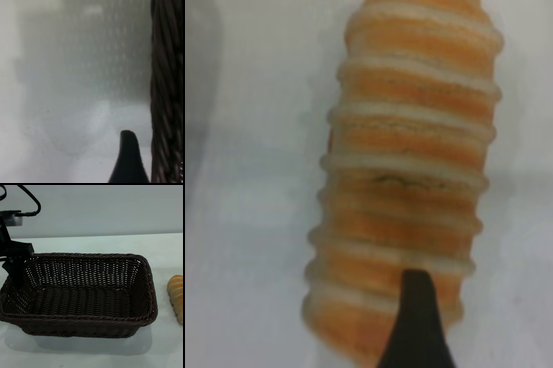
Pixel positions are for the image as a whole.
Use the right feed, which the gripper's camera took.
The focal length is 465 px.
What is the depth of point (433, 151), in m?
0.164
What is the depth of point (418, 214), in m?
0.161
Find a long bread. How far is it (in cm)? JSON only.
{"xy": [409, 176], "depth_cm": 16.2}
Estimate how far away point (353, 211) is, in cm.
16.3
